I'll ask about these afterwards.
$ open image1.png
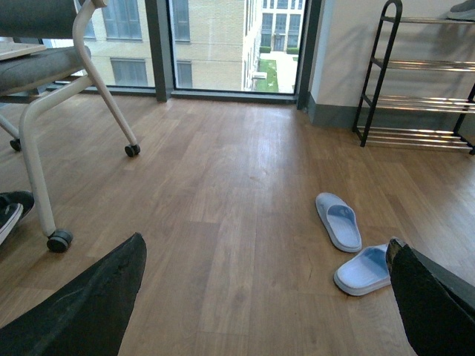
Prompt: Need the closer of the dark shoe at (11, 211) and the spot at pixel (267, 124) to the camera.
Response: dark shoe at (11, 211)

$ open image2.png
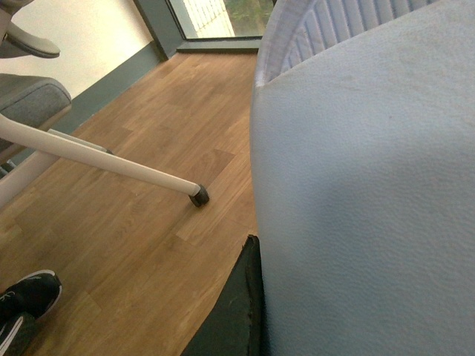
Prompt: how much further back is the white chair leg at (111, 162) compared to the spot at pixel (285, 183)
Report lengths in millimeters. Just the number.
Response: 487

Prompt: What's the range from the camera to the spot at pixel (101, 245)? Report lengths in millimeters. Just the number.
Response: 826

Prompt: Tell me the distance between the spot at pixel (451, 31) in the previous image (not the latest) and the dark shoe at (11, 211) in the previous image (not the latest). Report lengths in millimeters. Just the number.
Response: 1704

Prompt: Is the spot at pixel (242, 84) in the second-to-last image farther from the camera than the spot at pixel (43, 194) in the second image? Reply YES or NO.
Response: YES

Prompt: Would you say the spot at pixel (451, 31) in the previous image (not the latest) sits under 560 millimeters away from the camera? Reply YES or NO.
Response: NO

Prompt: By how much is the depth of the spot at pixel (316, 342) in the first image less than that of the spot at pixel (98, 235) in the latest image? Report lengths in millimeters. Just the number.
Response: 280

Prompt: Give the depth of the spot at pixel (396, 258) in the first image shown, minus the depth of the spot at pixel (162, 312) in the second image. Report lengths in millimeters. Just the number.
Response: -532

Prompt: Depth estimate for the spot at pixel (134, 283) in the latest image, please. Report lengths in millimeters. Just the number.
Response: 699

